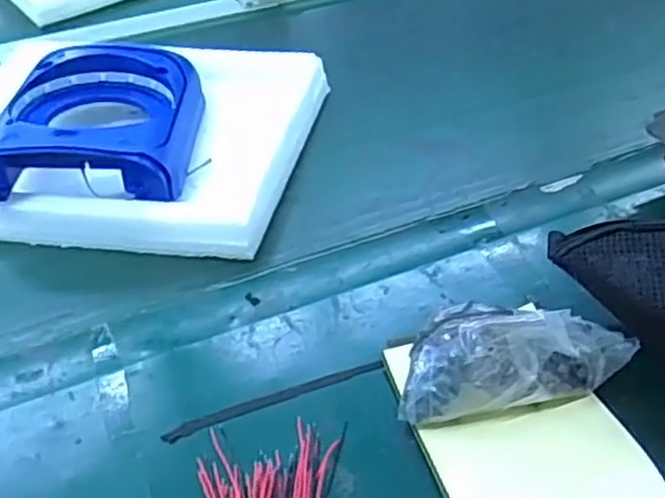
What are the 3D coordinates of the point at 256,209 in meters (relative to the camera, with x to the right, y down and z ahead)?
(-0.063, -0.033, 0.601)

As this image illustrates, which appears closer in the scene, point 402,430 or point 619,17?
point 402,430

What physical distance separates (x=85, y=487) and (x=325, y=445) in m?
0.150

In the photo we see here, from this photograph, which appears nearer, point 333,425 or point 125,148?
point 333,425

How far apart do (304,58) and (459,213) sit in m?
0.262

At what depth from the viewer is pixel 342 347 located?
519 mm

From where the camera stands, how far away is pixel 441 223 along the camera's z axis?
0.600 meters

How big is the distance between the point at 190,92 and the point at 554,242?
0.396 m

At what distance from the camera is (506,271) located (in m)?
0.555

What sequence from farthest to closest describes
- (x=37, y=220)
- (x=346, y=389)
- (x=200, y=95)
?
1. (x=200, y=95)
2. (x=37, y=220)
3. (x=346, y=389)

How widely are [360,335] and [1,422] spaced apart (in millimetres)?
251

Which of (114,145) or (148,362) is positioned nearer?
(148,362)

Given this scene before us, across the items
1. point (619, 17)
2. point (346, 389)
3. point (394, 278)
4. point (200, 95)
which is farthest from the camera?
point (619, 17)

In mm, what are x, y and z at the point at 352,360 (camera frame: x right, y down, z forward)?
(15, 80, 509)

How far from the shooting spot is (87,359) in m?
0.533

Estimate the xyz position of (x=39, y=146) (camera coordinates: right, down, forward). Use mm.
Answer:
(-235, -82, 591)

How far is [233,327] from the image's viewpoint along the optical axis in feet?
1.783

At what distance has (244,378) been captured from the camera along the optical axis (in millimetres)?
506

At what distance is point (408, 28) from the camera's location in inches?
38.11

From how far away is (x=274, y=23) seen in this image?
0.951m

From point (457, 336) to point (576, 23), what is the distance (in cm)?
66.0

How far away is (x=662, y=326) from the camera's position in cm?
44.0

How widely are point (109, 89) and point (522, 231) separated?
41.6 centimetres
